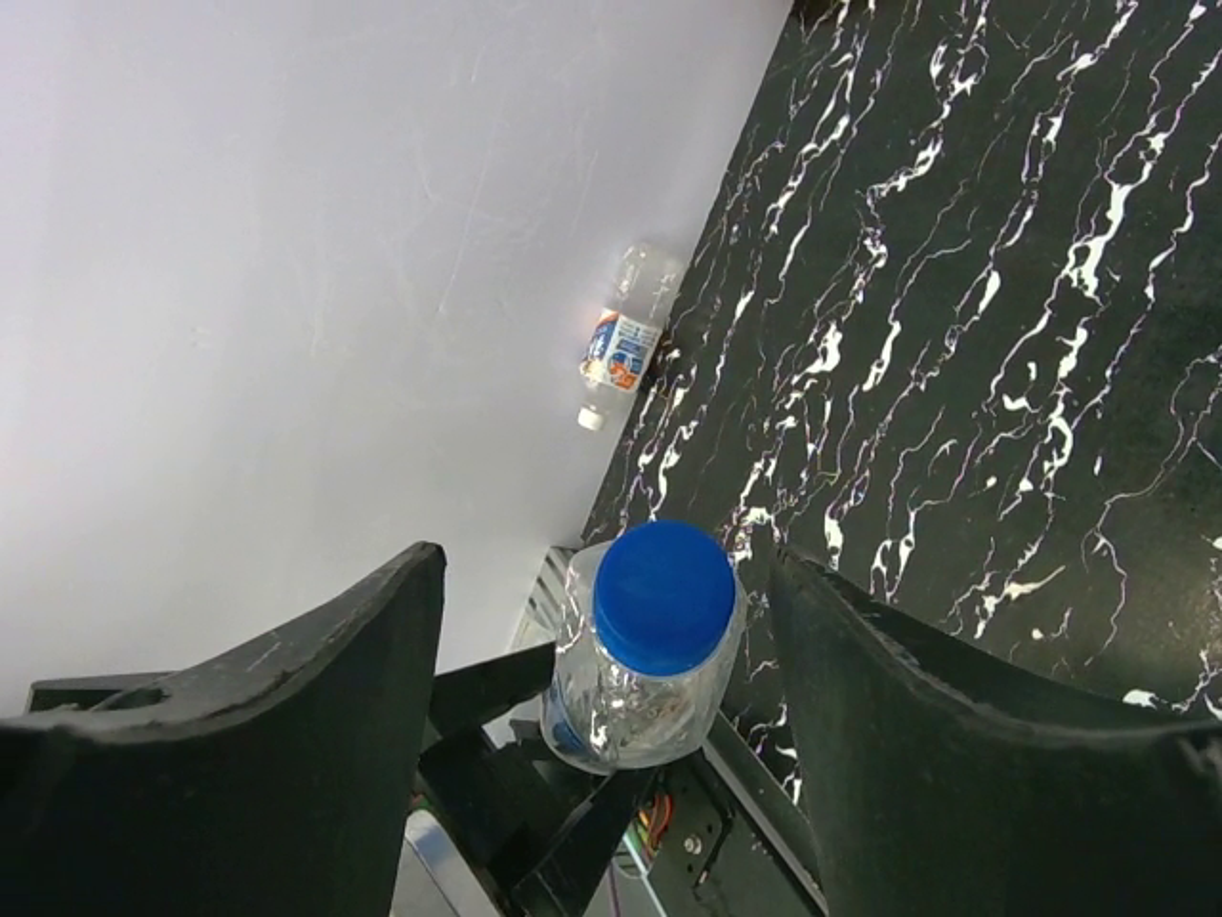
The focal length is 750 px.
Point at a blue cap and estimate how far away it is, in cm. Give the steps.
Location: (663, 583)
Edges: (664, 522), (664, 675)
Apparent span = 675 − 522 = 153 px
Actual span ≈ 3.1 cm
Distance = focal length × actual span / apparent span = 750 × 3.1 / 153 = 15.2 cm
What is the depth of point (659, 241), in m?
0.77
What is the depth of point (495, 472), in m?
0.82
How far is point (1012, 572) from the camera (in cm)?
41.9
